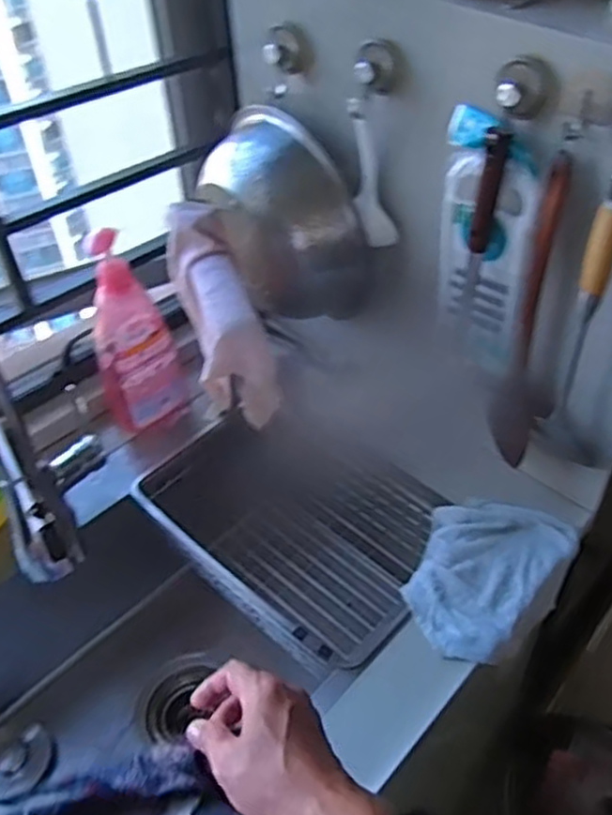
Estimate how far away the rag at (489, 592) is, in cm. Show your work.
Opposite edges: (512, 505), (447, 660)
Physical span ≈ 19.5 cm
Span in pixels = √((512 - 447)² + (660 - 505)²) = 168 px
Focal length ≈ 710 px
Depth = focal length · physical span / span in pixels = 710 · 19.5 / 168 = 82.4 cm
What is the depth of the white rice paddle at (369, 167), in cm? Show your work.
Opposite edges: (347, 101), (385, 248)
Physical span ≈ 17.4 cm
Span in pixels = √((385 - 347)² + (248 - 101)²) = 152 px
Depth = focal length · physical span / span in pixels = 710 · 17.4 / 152 = 81.3 cm
